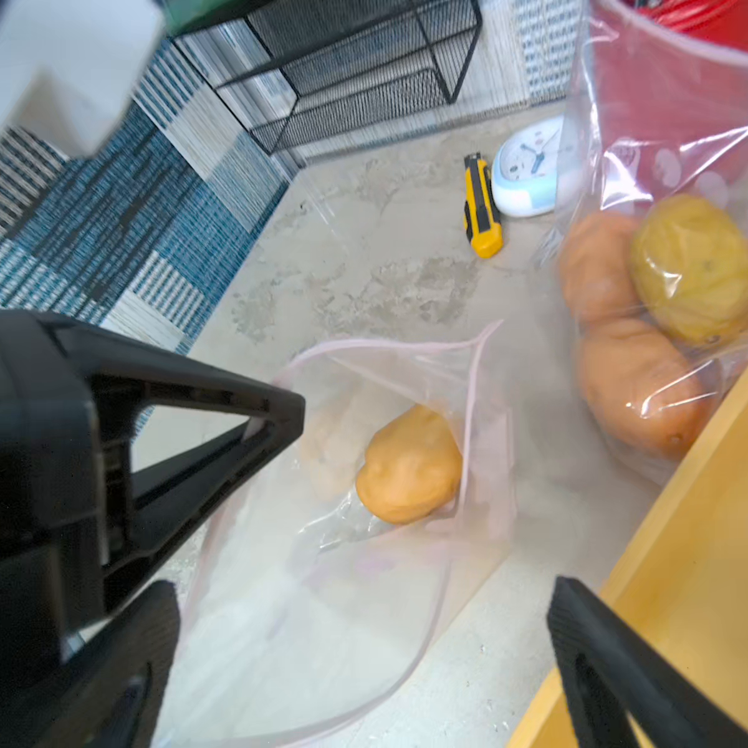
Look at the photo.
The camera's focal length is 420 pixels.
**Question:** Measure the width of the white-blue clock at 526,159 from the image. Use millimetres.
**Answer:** About 68 mm.

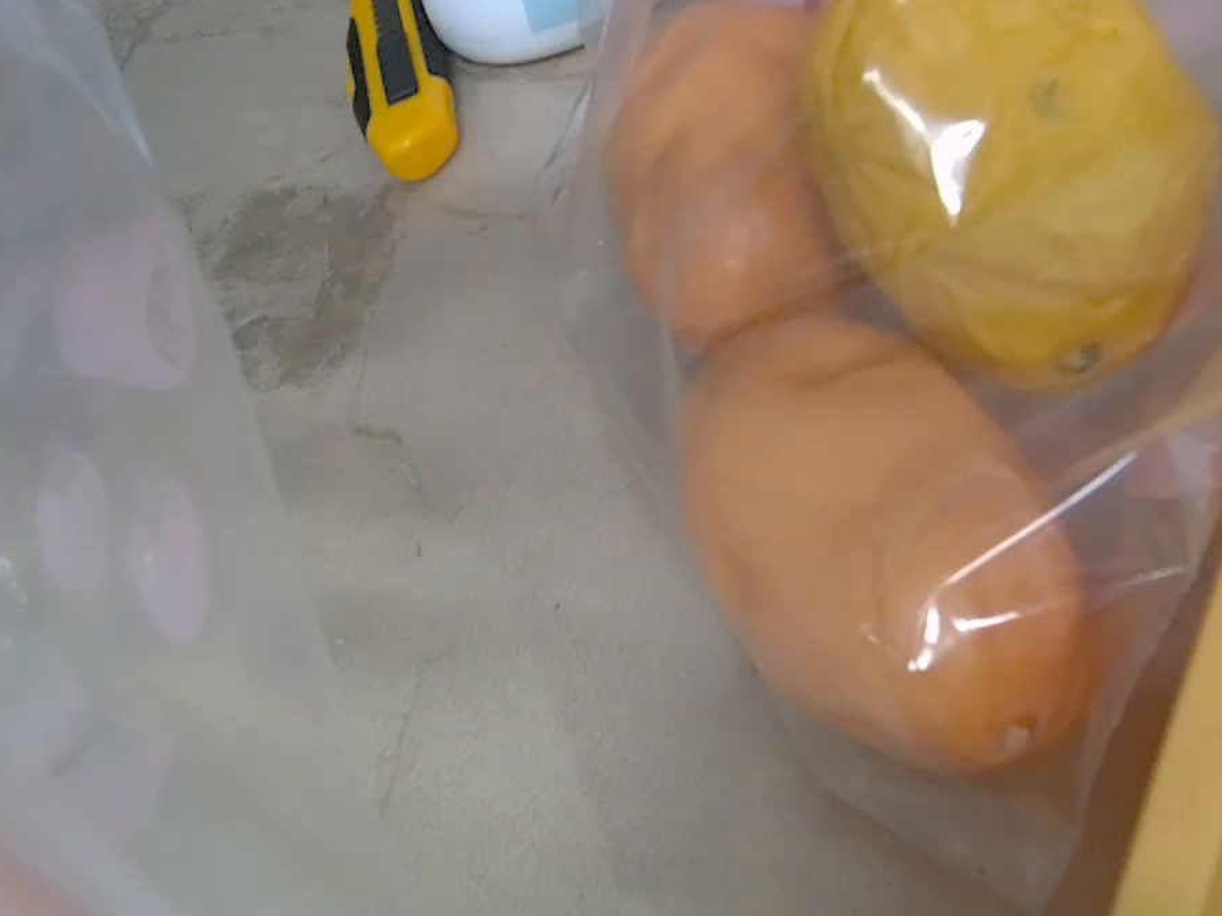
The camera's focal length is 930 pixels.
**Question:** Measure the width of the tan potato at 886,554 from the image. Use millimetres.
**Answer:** About 54 mm.

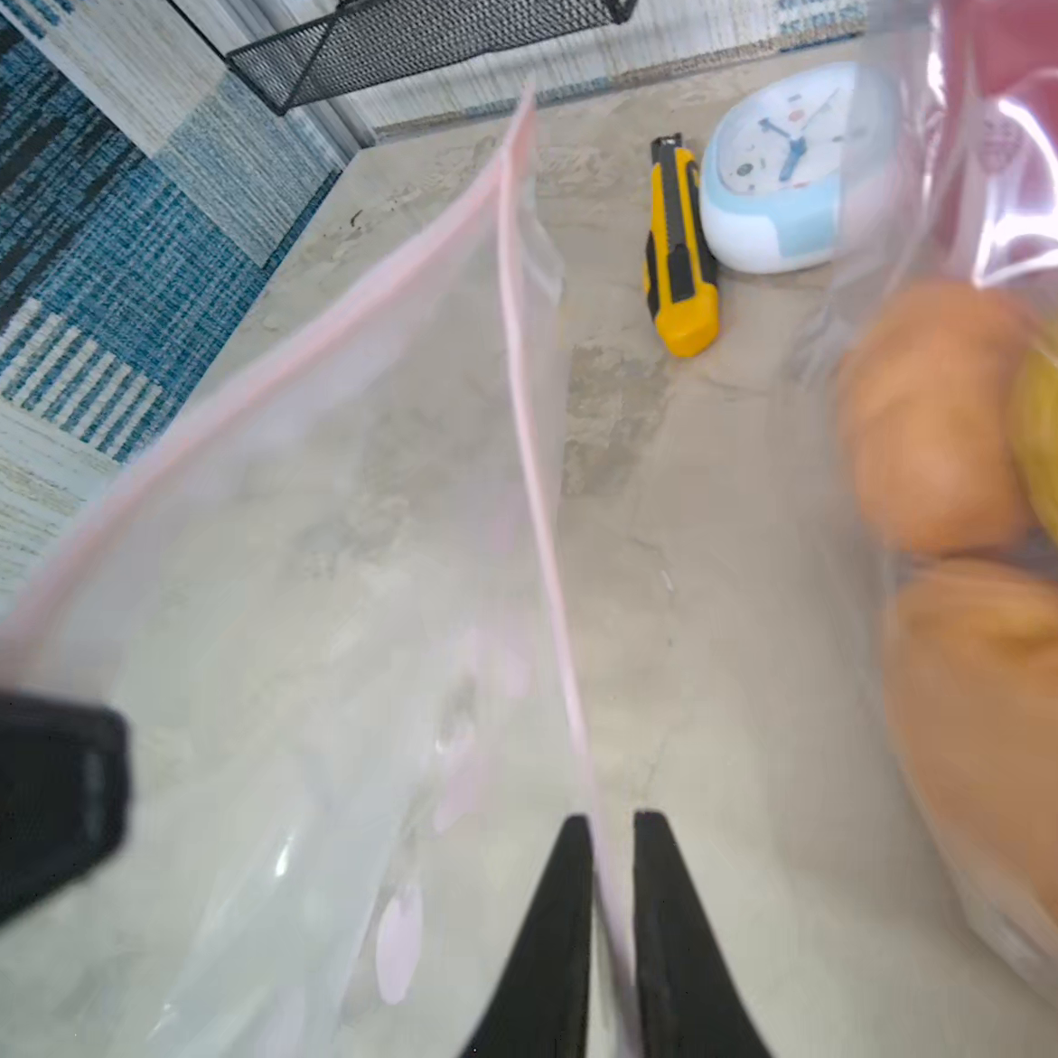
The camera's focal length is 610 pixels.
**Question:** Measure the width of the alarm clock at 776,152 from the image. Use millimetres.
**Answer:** About 67 mm.

